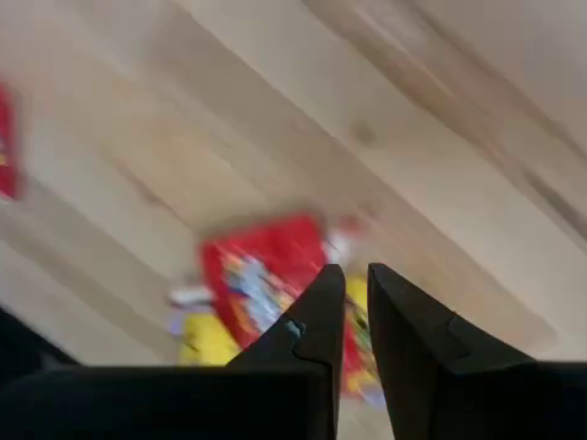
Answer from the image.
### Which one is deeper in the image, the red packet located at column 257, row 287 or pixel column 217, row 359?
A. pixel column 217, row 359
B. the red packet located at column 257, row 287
A. pixel column 217, row 359

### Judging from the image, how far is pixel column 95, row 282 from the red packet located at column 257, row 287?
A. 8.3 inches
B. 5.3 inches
B. 5.3 inches

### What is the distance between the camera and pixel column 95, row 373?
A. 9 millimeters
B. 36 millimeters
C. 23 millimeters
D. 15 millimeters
B. 36 millimeters

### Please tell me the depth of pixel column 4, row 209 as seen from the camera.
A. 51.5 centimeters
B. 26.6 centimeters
B. 26.6 centimeters

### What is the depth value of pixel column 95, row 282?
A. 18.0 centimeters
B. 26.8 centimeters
B. 26.8 centimeters

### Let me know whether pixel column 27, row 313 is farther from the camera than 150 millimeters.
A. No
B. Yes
B. Yes

